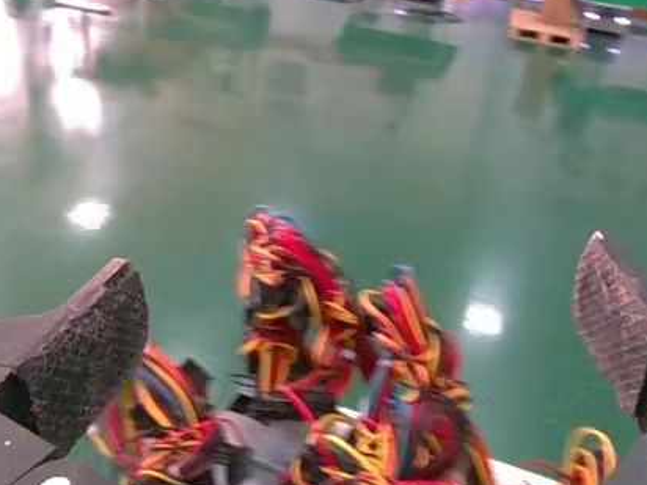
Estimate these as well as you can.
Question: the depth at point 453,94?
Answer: 4.51 metres.

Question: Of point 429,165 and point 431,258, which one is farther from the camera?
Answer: Point 429,165.

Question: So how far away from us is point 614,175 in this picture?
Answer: 3.66 metres.

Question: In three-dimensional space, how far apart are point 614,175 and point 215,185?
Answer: 2.13 metres.

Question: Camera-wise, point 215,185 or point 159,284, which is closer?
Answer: Point 159,284.

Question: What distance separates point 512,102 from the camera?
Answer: 4.52 metres.

